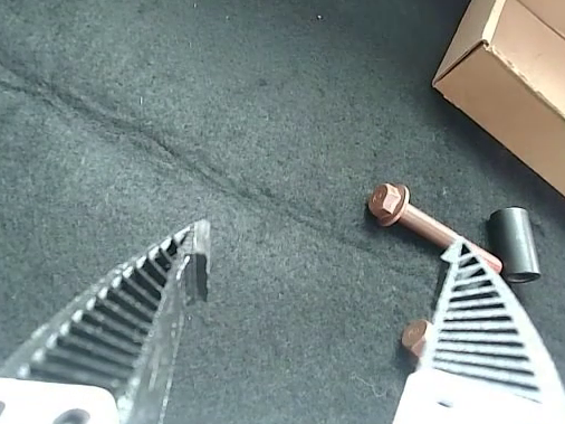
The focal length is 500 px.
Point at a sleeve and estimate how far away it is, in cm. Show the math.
Pixel: (514, 243)
Edges: (504, 208), (519, 282)
Size in pixels = sqrt((519 - 504)^2 + (282 - 208)^2) = 76 px
Actual size ≈ 4.3 cm
Depth = focal length * actual size / size in pixels = 500 * 4.3 / 76 = 28.3 cm
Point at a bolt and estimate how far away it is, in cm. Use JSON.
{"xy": [424, 226], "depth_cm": 27.5}
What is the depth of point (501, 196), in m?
0.33
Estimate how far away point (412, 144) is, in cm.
31.9
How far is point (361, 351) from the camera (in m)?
0.24
